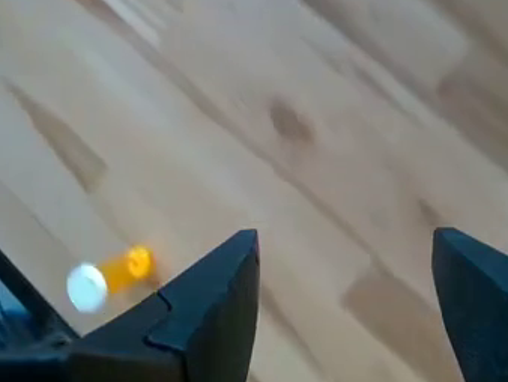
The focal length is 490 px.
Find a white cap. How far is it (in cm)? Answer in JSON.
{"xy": [84, 278], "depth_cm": 30.6}
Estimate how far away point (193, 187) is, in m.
0.34
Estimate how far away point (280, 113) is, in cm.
31.6
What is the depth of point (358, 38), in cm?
29.5
